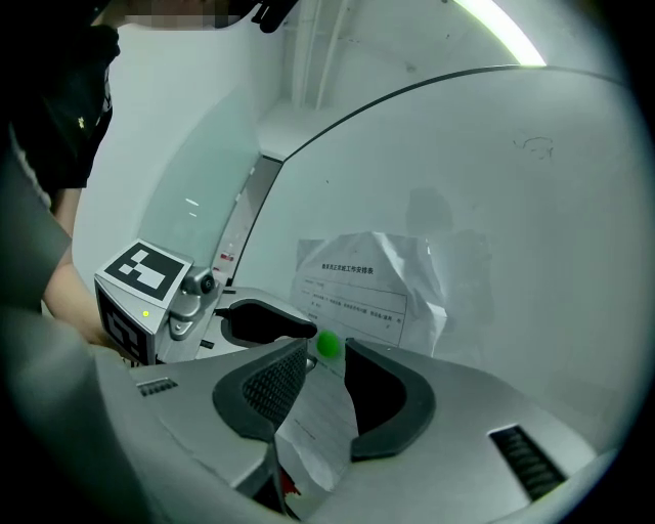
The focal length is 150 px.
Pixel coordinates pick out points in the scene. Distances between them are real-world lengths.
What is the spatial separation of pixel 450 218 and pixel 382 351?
0.125m

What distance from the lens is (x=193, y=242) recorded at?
101.3 cm

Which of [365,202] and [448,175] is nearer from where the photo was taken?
[448,175]

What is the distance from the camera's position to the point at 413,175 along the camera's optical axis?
0.154 m

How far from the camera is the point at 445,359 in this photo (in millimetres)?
84

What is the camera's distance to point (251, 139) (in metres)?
1.184

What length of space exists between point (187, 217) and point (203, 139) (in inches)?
22.19

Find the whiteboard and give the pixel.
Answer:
[512, 204]

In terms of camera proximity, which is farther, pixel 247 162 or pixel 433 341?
pixel 247 162

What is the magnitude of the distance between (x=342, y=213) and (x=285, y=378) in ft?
0.669

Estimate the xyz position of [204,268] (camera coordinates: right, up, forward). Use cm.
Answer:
(-11.3, -0.8, 11.9)

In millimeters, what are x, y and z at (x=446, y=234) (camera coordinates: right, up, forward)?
(103, 22, 114)

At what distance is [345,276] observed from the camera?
0.560 ft

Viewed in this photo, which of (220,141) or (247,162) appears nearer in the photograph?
(220,141)

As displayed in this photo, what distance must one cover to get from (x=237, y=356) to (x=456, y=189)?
209mm

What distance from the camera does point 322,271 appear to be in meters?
0.201

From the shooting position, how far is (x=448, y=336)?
0.293 feet

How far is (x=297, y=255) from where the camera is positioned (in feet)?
0.822
